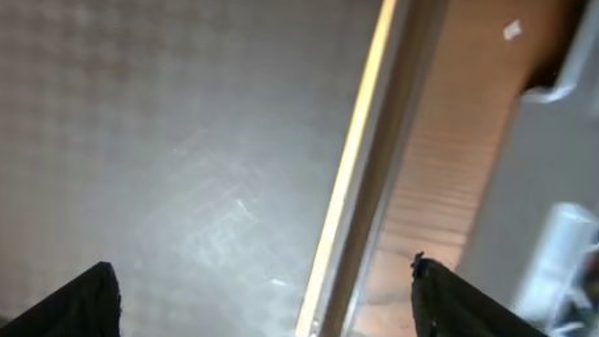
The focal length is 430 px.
Q1. Is the spot at pixel (74, 175) located more distant from the camera compared to the spot at pixel (146, 12)? True or false?
A1. True

Q2. Need depth of the spot at pixel (550, 153) from the camera. Answer in mm.
A2. 209 millimeters

Q3. How far do you reckon the spot at pixel (550, 153) is from the spot at pixel (30, 53)? Answer in mm.
A3. 283 millimeters

Q4. Give me the range from the camera to the spot at pixel (373, 75). Answer in mm.
A4. 227 millimeters

